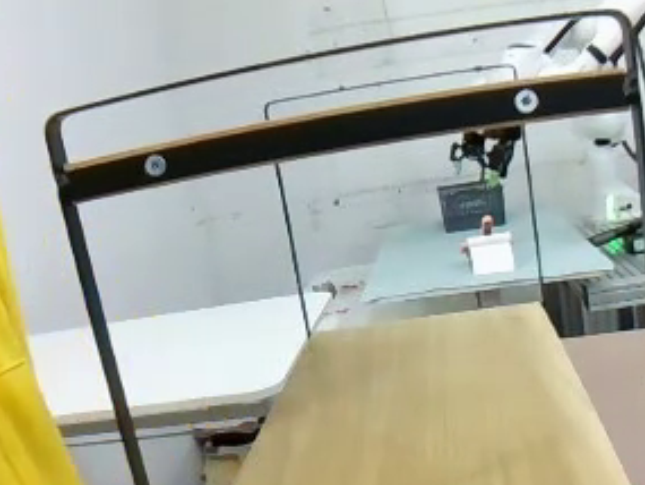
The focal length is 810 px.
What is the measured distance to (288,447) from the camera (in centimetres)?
44.7

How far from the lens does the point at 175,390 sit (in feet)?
3.68

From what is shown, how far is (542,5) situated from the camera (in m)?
3.32

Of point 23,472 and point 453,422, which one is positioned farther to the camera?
point 23,472

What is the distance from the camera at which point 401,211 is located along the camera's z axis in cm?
352.2

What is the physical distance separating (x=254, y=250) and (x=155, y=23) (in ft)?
3.51

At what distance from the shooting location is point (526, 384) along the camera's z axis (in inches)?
18.94

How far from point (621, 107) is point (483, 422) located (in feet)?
0.73

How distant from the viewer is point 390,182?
3513mm

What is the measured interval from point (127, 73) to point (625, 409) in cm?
252.2

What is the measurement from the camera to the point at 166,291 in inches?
119.01

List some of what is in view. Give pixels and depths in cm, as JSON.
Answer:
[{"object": "shelf", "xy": [424, 449], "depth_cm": 41.4}]

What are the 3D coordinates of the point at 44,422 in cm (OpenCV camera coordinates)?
(-22.5, 13.9, 61.8)

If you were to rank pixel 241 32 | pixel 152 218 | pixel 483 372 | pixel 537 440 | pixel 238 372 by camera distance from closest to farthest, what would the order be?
pixel 537 440 < pixel 483 372 < pixel 238 372 < pixel 152 218 < pixel 241 32

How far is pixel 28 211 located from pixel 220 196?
1.50 m

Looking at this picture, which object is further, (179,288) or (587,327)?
(179,288)

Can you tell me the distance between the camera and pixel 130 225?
2761mm

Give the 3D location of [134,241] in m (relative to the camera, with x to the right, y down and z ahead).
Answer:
(-0.649, -0.016, 2.791)
